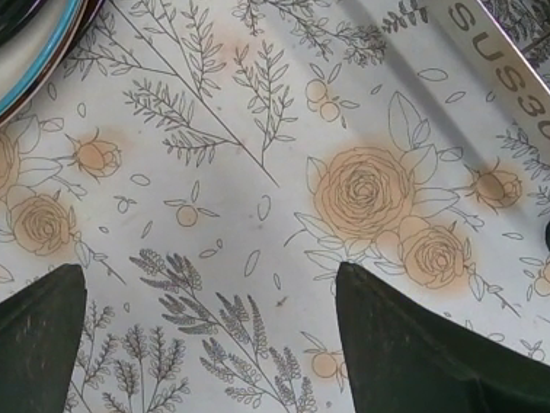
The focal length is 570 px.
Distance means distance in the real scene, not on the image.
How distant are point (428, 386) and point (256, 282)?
0.166m

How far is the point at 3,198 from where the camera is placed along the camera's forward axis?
24.2cm

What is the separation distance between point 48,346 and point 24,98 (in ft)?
0.392

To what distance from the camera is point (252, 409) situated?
0.255m

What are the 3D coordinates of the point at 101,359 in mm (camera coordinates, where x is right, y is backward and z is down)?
(-78, -250, 69)

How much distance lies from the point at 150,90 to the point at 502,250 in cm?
16.7

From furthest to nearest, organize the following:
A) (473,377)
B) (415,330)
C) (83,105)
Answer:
(83,105) > (415,330) > (473,377)

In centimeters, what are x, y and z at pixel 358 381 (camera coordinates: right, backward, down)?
(1.8, -13.0, 3.9)

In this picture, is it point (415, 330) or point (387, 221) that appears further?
point (387, 221)

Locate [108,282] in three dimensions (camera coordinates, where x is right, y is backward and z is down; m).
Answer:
(-0.074, -0.248, 0.034)

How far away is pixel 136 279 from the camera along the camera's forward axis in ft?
0.814

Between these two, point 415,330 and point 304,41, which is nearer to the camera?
point 415,330

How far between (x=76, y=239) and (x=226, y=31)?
0.112 metres

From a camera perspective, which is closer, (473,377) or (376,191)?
(473,377)

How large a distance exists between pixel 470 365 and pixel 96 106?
20.0 cm

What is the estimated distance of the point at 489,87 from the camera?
251mm

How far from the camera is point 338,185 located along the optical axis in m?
0.251

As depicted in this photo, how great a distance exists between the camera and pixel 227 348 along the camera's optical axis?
9.95 inches

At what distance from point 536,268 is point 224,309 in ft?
0.445

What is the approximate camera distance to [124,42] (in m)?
0.241

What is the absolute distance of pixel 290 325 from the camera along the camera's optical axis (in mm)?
254

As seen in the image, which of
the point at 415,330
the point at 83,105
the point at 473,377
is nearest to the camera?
the point at 473,377

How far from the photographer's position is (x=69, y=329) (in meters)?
0.130
